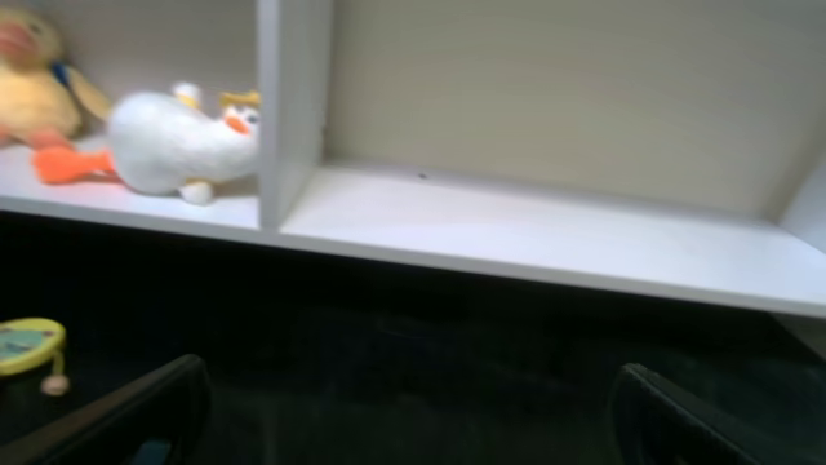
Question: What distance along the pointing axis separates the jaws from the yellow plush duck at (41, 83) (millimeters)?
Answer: 300 millimeters.

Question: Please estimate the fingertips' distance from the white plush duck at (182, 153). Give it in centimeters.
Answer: 28.0 centimeters.

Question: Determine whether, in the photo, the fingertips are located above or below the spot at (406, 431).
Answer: Above.

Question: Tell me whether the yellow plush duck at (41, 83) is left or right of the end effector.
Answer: Left.

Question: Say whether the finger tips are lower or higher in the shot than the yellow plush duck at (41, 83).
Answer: Lower.

